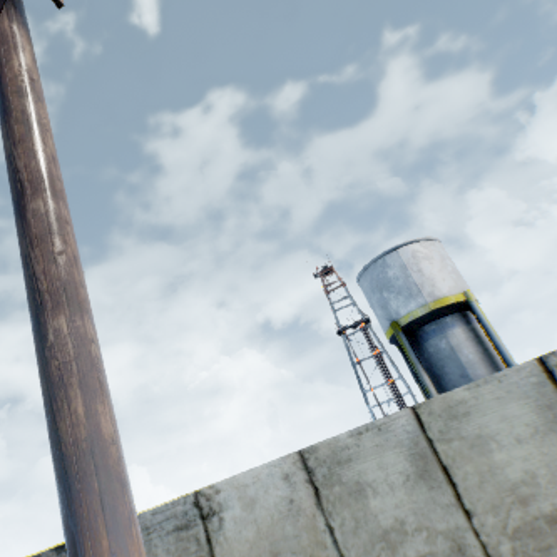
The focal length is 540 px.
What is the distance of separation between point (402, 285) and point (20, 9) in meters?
22.6

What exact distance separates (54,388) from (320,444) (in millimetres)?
4406

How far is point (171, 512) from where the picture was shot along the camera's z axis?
18.9 feet

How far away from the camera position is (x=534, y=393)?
539cm

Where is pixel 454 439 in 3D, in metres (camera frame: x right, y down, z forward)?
(1.57, 1.49, 5.40)

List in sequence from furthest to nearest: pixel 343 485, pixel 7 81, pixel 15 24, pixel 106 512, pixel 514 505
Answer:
pixel 343 485 → pixel 514 505 → pixel 15 24 → pixel 7 81 → pixel 106 512

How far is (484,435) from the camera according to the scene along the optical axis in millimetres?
5360

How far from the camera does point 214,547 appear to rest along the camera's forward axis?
5537mm

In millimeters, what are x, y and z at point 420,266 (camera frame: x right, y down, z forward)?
(5810, -566, 24236)

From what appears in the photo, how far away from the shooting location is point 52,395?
62.5 inches

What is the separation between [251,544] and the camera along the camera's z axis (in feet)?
18.0

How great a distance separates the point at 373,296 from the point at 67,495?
79.5 ft

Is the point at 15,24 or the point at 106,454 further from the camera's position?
the point at 15,24

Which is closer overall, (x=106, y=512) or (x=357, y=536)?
(x=106, y=512)

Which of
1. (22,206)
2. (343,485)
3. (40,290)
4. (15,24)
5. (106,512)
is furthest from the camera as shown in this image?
(343,485)

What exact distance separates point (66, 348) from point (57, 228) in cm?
49

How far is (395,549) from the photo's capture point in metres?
5.20

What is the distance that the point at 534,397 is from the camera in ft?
17.6

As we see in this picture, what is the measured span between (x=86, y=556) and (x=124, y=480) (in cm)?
22

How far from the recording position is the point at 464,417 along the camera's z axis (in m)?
5.45

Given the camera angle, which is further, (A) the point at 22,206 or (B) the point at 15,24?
(B) the point at 15,24

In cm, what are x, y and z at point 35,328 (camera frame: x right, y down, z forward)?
(-82, 17, 170)

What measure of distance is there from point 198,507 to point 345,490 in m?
1.55
